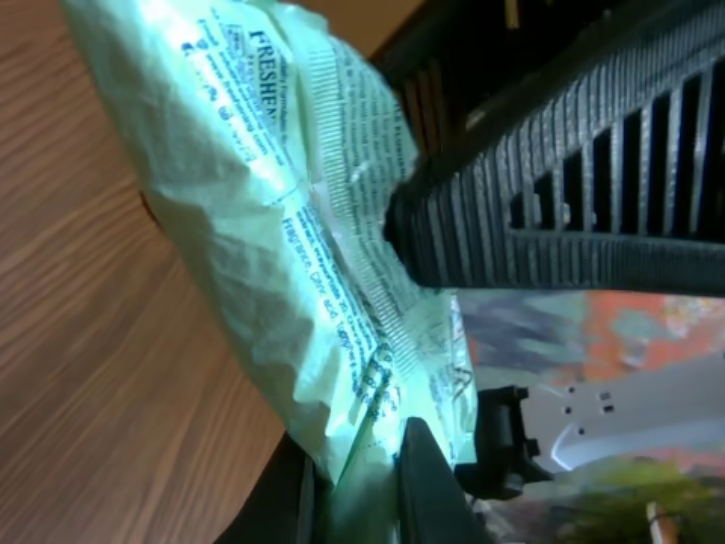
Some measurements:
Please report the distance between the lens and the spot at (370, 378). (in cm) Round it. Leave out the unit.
8

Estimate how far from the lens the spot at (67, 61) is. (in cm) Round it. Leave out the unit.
40

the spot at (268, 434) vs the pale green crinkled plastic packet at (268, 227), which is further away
spot at (268, 434)

